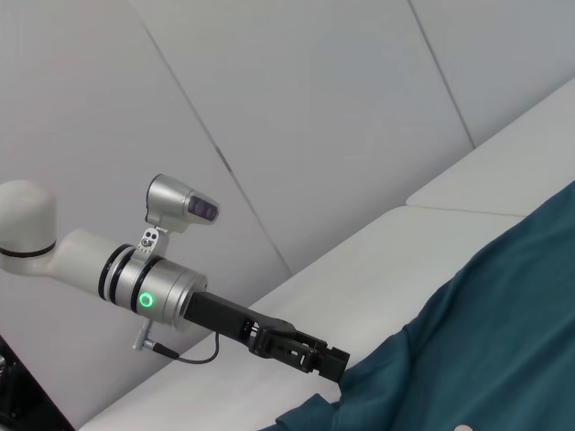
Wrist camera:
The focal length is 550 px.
Question: which is deeper the point at column 255, row 368 or the point at column 233, row 242
Answer: Of the point at column 255, row 368 and the point at column 233, row 242, the one sitting further away is the point at column 233, row 242.

Question: What is the Euclidean distance between the point at column 564, row 383 and the point at column 16, row 370?
Answer: Measured point to point, the point at column 564, row 383 and the point at column 16, row 370 are 166 centimetres apart.

Question: The point at column 59, row 135 to the point at column 521, row 129, how far?
Answer: The 3D distance between the point at column 59, row 135 and the point at column 521, row 129 comes to 72 centimetres.

Question: Depth to the point at column 16, row 370, please.
Answer: From where the picture was taken, the point at column 16, row 370 is about 167 centimetres away.

